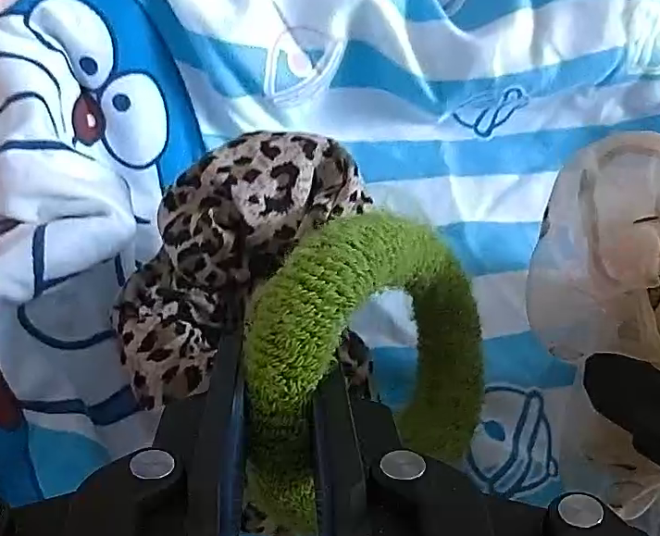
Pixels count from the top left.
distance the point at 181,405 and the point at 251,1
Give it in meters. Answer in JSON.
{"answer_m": 0.14}
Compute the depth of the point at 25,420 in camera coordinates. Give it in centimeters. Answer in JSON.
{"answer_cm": 14}
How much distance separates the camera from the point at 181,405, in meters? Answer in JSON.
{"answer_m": 0.10}
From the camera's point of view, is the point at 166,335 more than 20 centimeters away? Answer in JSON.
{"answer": false}
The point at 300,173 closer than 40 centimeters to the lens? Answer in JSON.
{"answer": true}
